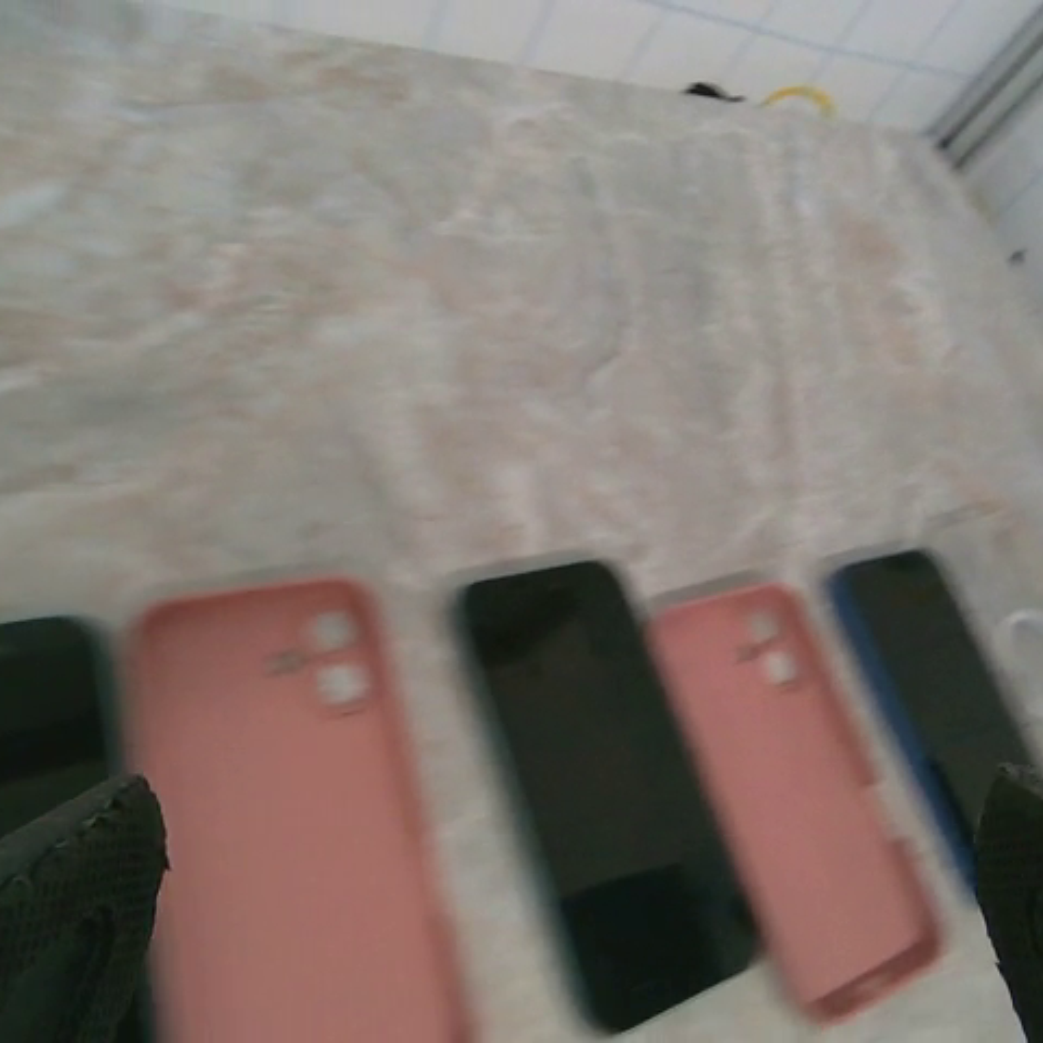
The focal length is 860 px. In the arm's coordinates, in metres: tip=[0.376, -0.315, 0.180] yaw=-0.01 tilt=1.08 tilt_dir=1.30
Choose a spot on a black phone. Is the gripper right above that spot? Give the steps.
Black phone: pixel (594, 783)
Going straight down, the gripper lands at: (301, 945)
Gap right in the picture ≈ 0.085 m
Gap up in the picture ≈ 0.051 m
Picture right, in the arm's axes = (cos(yaw), sin(yaw)) = (cos(-0.01), sin(-0.01)) = (1.000, -0.010)
Picture up, in the arm's axes = (-sin(yaw), cos(yaw)) = (0.010, 1.000)
Move = gap right × picture right + gap up × picture up = 0.085 × (1.000, -0.010) + 0.051 × (0.010, 1.000) = (0.086, 0.050) m
Goal = tip + move = (0.376, -0.315) + (0.086, 0.050) = (0.462, -0.265) m
Length of the move = √(0.086² + 0.050²) = 0.099 m
Lined up (within 0.02 m)? 0.099 ≥ 0.02, so no
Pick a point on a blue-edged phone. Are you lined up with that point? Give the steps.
Blue-edged phone: pixel (920, 696)
Going straight down, the gripper lands at: (301, 945)
Gap right in the picture ≈ 0.237 m
Gap up in the picture ≈ 0.100 m
Picture right, in the arm's axes = (cos(yaw), sin(yaw)) = (cos(-0.01), sin(-0.01)) = (1.000, -0.010)
Picture up, in the arm's axes = (-sin(yaw), cos(yaw)) = (0.010, 1.000)
Move = gap right × picture right + gap up × picture up = 0.237 × (1.000, -0.010) + 0.100 × (0.010, 1.000) = (0.238, 0.098) m
Goal = tip + move = (0.376, -0.315) + (0.238, 0.098) = (0.614, -0.217) m
Length of the move = √(0.238² + 0.098²) = 0.257 m
Lined up (within 0.02 m)? 0.257 ≥ 0.02, so no
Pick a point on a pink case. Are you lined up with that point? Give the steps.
Pink case: pixel (290, 805)
Going straight down, the gripper lands at: (301, 945)
Gap right in the picture ≈ -0.008 m
Gap up in the picture ≈ 0.037 m
Picture right, in the arm's axes = (cos(yaw), sin(yaw)) = (cos(-0.01), sin(-0.01)) = (1.000, -0.010)
Picture up, in the arm's axes = (-sin(yaw), cos(yaw)) = (0.010, 1.000)
Move = gap right × picture right + gap up × picture up = -0.008 × (1.000, -0.010) + 0.037 × (0.010, 1.000) = (-0.008, 0.037) m
Goal = tip + move = (0.376, -0.315) + (-0.008, 0.037) = (0.368, -0.278) m
Length of the move = √((-0.008)² + 0.037²) = 0.038 m
Lined up (within 0.02 m)? 0.038 ≥ 0.02, so no
